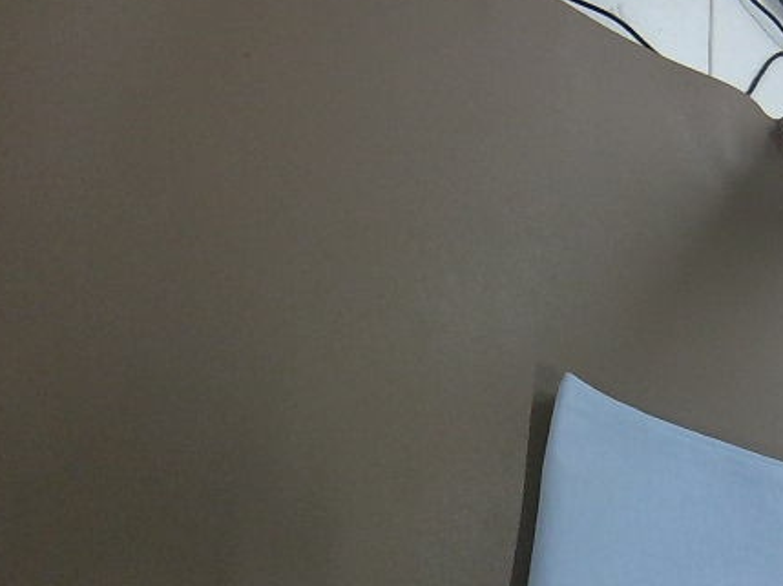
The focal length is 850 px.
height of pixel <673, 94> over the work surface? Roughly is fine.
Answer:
It's 0cm up.
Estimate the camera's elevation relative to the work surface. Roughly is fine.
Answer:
It's 23cm up.
